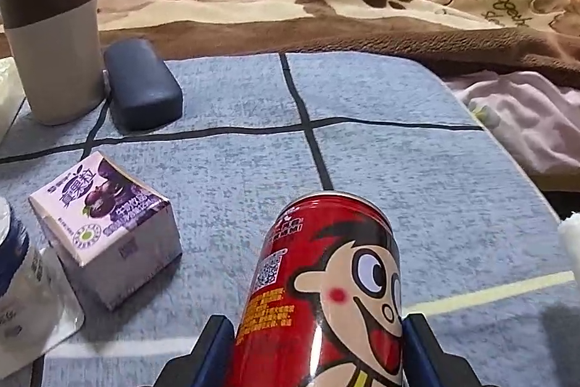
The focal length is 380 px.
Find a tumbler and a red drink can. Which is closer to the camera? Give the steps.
Tumbler: at (55, 37), depth ≈ 20.8 cm
Red drink can: at (323, 316), depth ≈ 9.4 cm
Compare the depths: 9.4 < 20.8
Closer to the camera: red drink can
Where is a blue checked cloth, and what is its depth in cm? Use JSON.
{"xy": [385, 136], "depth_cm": 26.6}
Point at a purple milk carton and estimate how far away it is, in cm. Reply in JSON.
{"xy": [107, 236], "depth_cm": 14.0}
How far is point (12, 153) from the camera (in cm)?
22.4
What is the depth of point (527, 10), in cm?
76.6
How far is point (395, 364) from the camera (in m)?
0.10
